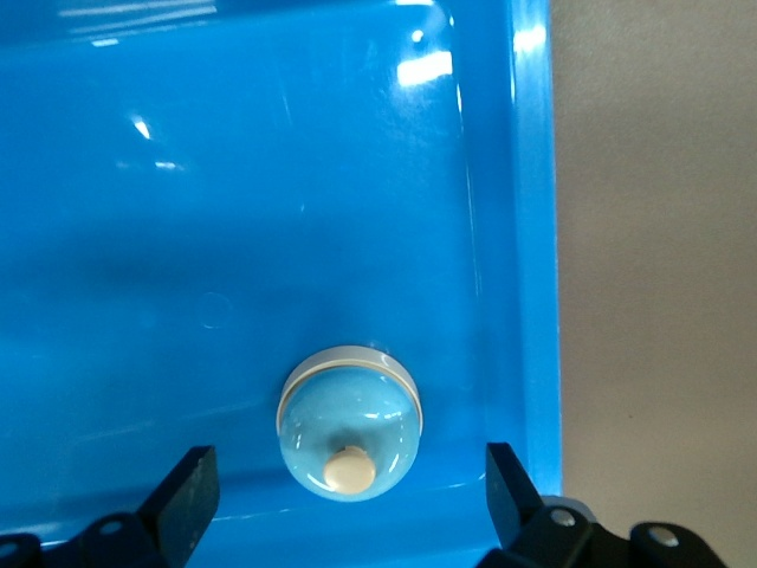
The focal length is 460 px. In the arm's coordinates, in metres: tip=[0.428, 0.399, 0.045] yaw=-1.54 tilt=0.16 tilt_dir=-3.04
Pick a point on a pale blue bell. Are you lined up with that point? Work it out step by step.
Pale blue bell: at (349, 424)
Spot straight below the gripper: (352, 437)
Error right in the picture ≈ -0.002 m
Error up in the picture ≈ 0.004 m
Picture right, in the arm's axes = (cos(yaw), sin(yaw)) = (cos(-1.54), sin(-1.54)) = (0.031, -1.000)
Picture up, in the arm's axes = (-sin(yaw), cos(yaw)) = (1.000, 0.031)
Move = error right × picture right + error up × picture up = -0.002 × (0.031, -1.000) + 0.004 × (1.000, 0.031) = (0.004, 0.002) m
Goal = tip + move = (0.428, 0.399) + (0.004, 0.002) = (0.432, 0.401) m
Length of the move = √(0.004² + 0.002²) = 0.004 m
Lined up (within 0.02 m)? 0.004 < 0.02, so yes
